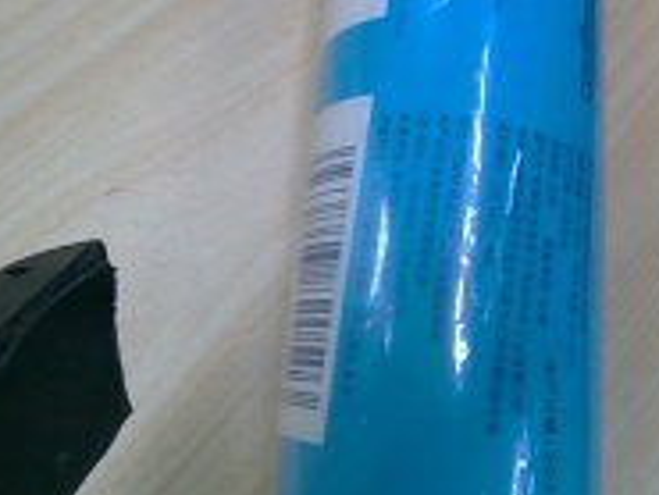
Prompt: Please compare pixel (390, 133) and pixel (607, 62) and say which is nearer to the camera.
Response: Pixel (390, 133)

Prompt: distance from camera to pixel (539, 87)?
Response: About 13.5 centimeters

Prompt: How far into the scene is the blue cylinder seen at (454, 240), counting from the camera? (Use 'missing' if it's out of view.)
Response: About 12.7 centimeters

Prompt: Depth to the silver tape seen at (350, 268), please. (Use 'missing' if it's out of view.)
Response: missing

